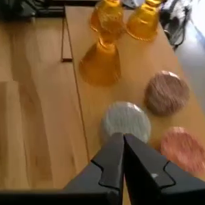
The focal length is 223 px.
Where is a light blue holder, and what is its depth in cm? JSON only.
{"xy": [126, 122], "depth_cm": 26.9}
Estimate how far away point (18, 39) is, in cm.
55.9
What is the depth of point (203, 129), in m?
0.331
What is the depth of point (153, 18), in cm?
40.8
